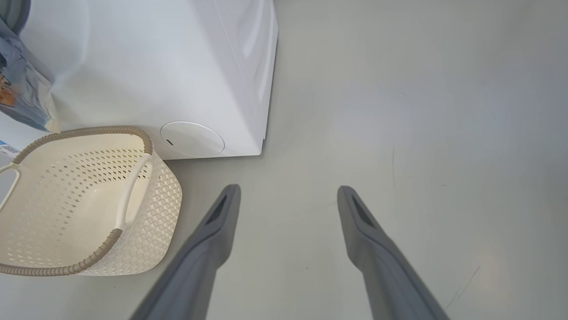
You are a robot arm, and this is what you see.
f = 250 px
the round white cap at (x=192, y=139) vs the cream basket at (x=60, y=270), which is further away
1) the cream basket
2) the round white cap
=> 2) the round white cap
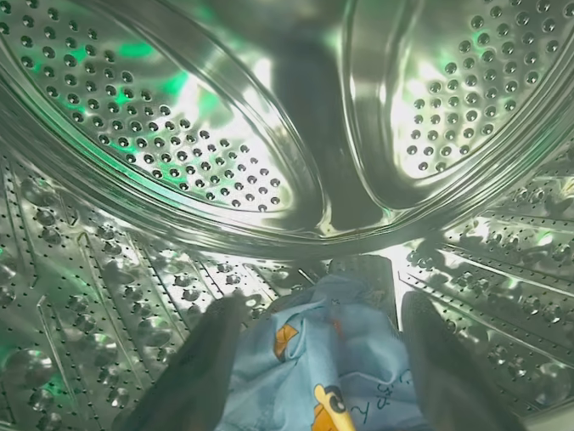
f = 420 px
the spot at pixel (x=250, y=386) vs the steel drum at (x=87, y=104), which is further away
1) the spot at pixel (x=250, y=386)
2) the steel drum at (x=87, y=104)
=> 2) the steel drum at (x=87, y=104)
